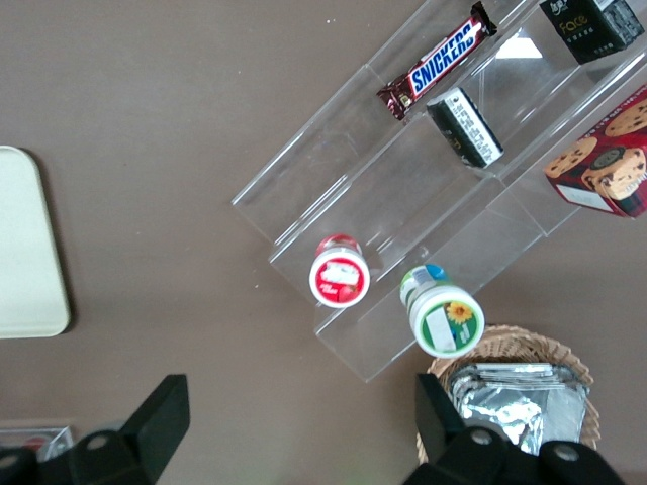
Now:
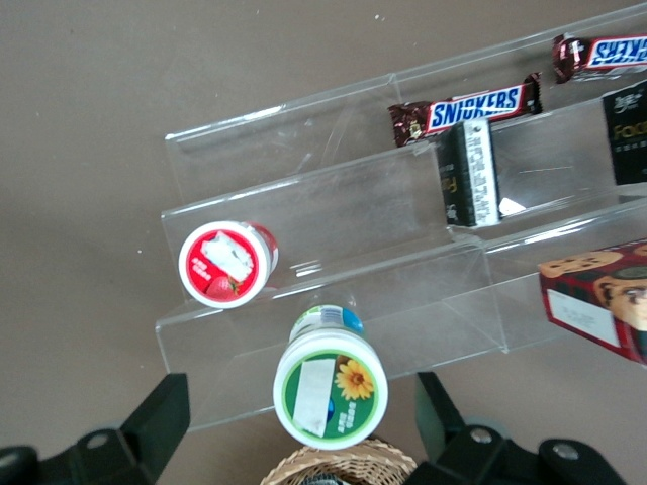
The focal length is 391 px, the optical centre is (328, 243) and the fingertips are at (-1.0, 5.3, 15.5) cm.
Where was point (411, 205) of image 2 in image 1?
[433, 163]
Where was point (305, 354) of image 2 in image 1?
[424, 312]
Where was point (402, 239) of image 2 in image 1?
[438, 191]
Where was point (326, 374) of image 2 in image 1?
[441, 317]
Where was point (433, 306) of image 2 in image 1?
[482, 233]
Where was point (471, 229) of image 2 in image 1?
[484, 168]
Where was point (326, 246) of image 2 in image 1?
[387, 224]
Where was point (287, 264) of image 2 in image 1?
[369, 249]
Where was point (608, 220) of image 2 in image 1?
[585, 106]
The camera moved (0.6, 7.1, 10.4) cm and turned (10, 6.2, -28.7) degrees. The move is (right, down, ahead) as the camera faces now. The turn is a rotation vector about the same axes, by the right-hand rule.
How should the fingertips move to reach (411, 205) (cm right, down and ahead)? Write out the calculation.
In image 1: (433, 163)
Lens distortion: small
Corrected for the turn = (433, 163) rotated by (-10, -6.2, 28.7) degrees = (398, 278)
Parallax in y = 278 − 205 = 73 px
Pixels from centre = 278 − 243 = 35 px
Depth = (focal length × move down − pixels from centre × move ahead) ÷ parallax = (391 × 7.1 − 35 × 10.4) ÷ 73 = (2776.1 − 364) ÷ 73 = 2412.1 ÷ 73 = 33.0 cm
Right of the camera = (x − centre x) × depth ÷ focal length = (411 − 328) × 33.0 ÷ 391 = 7.0 cm
Down from the camera = (y − centre y) × depth ÷ focal length = (205 − 243) × 33.0 ÷ 391 = -3.2 cm
From the fingertips = (right, down, depth) − fingertips = (7.0, -3.2, 33.0) − (-1.0, 5.3, 15.5) = (8.0, -8.5, 17.5) cm
Between the fingers? no
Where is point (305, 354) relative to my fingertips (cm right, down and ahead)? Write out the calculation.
In image 1: (424, 312)
Lens distortion: small
Corrected for the turn = (424, 312) rotated by (-10, -6.2, 28.7) degrees = (322, 410)
Parallax in y = 410 − 354 = 56 px
Pixels from centre = 410 − 243 = 167 px
Depth = (focal length × move down − pixels from centre × move ahead) ÷ parallax = (391 × 7.1 − 167 × 10.4) ÷ 56 = (2776.1 − 1736.8) ÷ 56 = 1039.3 ÷ 56 = 18.6 cm
Right of the camera = (x − centre x) × depth ÷ focal length = (305 − 328) × 18.6 ÷ 391 = -1.1 cm
Down from the camera = (y − centre y) × depth ÷ focal length = (354 − 243) × 18.6 ÷ 391 = 5.3 cm
From the fingertips = (right, down, depth) − fingertips = (-1.1, 5.3, 18.6) − (-1.0, 5.3, 15.5) = (-0.1, 0.0, 3.1) cm
Between the fingers? no
